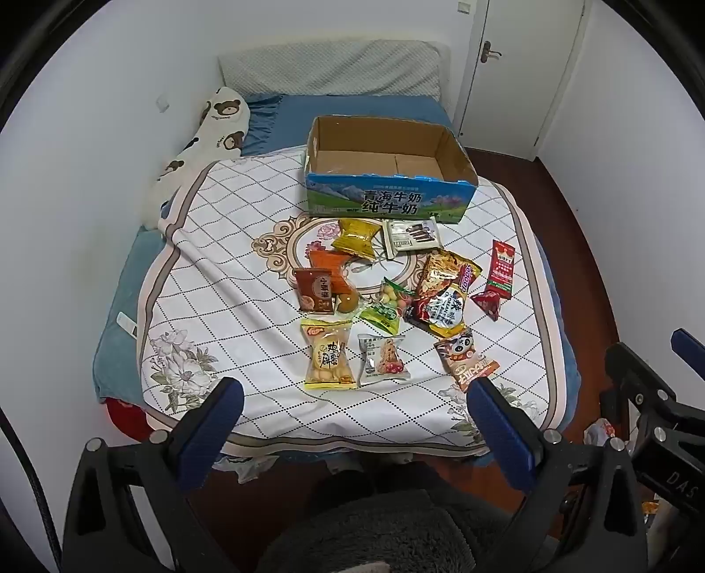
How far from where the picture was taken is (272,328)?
452mm

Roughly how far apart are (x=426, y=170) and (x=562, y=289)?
1.136 meters

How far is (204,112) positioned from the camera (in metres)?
1.133

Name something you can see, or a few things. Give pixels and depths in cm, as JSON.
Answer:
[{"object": "bear-print pillow", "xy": [212, 128], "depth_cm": 109.4}, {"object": "yellow biscuit pack", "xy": [328, 362], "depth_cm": 44.2}, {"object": "white quilted bedspread", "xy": [229, 282], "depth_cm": 44.0}, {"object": "large noodle bag", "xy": [443, 293], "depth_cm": 47.5}, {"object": "red stick pack", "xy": [498, 276], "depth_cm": 48.7}, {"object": "panda packet", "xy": [465, 359], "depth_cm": 41.7}]

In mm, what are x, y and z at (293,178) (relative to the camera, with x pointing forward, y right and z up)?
(518, -121, 249)

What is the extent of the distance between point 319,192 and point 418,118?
130.5 cm

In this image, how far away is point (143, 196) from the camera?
83.3cm

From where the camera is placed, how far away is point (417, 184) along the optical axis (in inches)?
16.95

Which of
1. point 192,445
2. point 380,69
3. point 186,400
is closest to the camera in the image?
point 192,445

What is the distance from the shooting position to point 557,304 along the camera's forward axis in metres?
0.447

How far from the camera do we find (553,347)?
1.292 ft

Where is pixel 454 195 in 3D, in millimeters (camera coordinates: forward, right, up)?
(447, 191, 189)

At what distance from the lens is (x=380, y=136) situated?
1.831 feet

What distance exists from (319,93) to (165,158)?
1113mm

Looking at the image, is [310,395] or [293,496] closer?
[310,395]

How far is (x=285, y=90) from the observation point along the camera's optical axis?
1.400 meters

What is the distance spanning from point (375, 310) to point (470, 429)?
26.1 cm

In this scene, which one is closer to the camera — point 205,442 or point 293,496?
point 205,442
